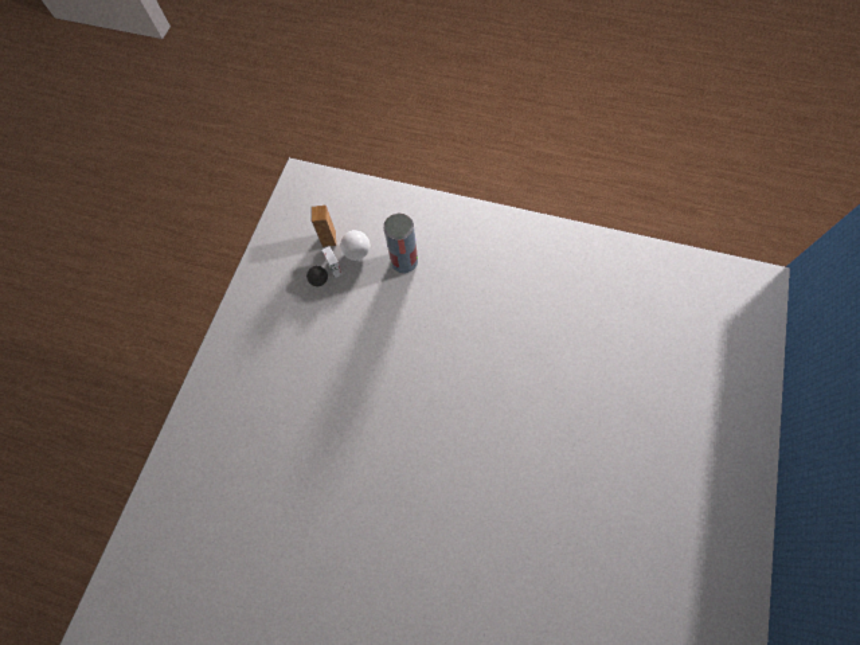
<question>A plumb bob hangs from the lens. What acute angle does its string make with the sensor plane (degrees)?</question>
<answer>68°</answer>
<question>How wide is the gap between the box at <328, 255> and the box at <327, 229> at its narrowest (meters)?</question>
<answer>0.03 meters</answer>
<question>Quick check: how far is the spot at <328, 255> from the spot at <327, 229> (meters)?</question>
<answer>0.05 meters</answer>
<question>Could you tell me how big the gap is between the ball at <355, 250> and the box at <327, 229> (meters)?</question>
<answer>0.02 meters</answer>
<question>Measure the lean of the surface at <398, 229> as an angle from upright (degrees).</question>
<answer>88°</answer>
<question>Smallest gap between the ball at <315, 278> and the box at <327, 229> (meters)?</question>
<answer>0.05 meters</answer>
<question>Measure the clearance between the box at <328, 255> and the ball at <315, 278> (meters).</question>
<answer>0.01 meters</answer>
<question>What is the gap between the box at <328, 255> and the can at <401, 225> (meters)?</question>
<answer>0.10 meters</answer>
